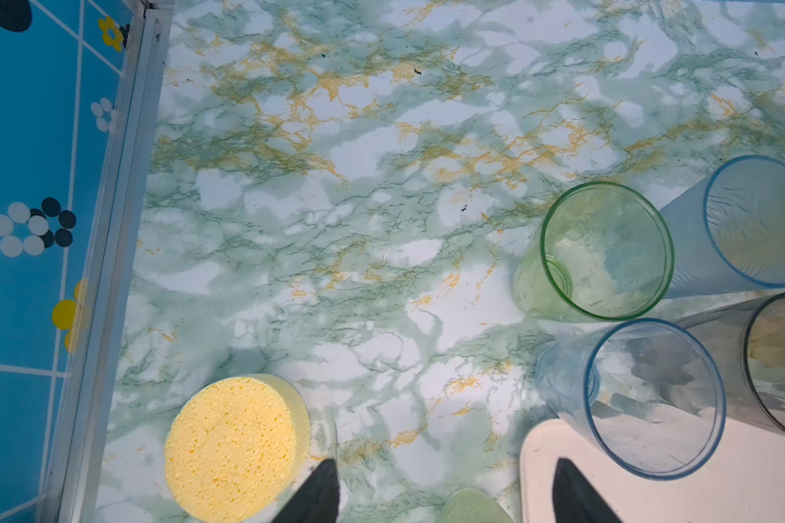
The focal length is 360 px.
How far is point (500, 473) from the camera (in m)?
0.323
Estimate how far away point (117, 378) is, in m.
0.321
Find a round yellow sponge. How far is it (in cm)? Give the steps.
Position in the image: (236, 447)
Endpoints: (190, 398), (280, 491)
Apparent span = √((280 - 190)² + (491 - 398)²) = 129 px
Real span ≈ 10.1 cm
Depth = focal length × real span / apparent span = 360 × 10.1 / 129 = 28.2 cm
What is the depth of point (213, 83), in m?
0.378
